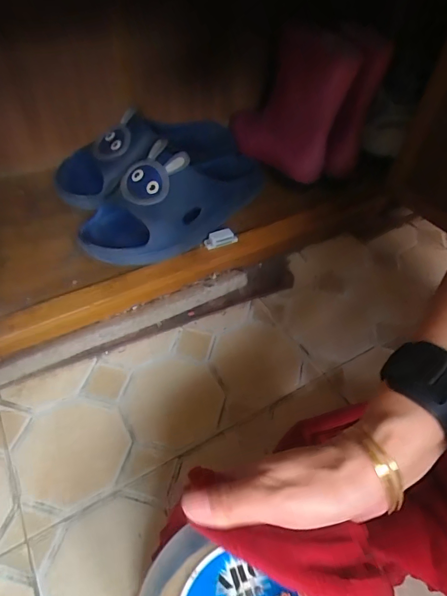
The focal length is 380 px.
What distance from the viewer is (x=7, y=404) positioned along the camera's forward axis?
361 mm

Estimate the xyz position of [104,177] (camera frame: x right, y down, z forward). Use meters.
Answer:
(-0.157, -0.159, 0.503)

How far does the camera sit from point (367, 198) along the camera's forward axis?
545mm

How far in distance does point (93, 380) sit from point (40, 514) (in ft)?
0.403

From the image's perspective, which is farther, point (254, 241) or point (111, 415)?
point (254, 241)

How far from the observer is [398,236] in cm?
58.4

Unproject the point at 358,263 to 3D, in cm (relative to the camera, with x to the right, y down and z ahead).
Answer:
(18.8, -4.8, 52.8)

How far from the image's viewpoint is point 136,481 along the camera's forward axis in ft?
1.058

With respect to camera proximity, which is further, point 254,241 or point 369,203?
point 369,203

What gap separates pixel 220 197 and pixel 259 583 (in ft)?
1.346

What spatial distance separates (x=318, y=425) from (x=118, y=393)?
19.4cm

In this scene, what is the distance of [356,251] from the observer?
0.549 metres

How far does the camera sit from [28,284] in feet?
1.353

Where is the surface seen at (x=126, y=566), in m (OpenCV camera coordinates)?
(-0.072, 0.199, 0.282)

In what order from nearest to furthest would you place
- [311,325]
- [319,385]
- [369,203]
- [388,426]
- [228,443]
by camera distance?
[388,426] < [228,443] < [319,385] < [311,325] < [369,203]

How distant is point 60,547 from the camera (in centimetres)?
28.8

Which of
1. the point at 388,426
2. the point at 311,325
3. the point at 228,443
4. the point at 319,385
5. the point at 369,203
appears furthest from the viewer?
the point at 369,203

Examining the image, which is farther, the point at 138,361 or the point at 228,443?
the point at 138,361

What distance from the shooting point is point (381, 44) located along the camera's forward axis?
0.451 m

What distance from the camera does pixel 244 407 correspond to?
377 millimetres

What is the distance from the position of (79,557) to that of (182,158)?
39.3cm

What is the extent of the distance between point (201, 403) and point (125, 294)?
14.1 cm

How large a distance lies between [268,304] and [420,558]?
0.926ft
